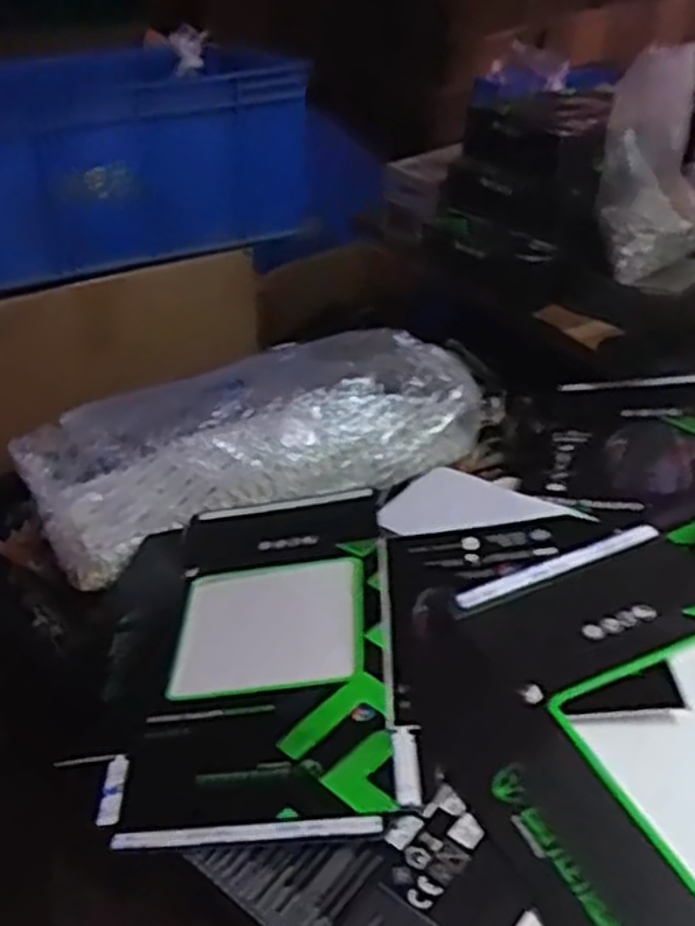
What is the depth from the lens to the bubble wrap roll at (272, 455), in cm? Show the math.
Opposite edges: (39, 515), (467, 366)
Real size across the view ≈ 39.4 cm
Size in the image = √((467 - 39)² + (515 - 366)²) = 453 px
Focal length ≈ 910 px
Depth = focal length · real size / size in the image = 910 · 39.4 / 453 = 79.1 cm
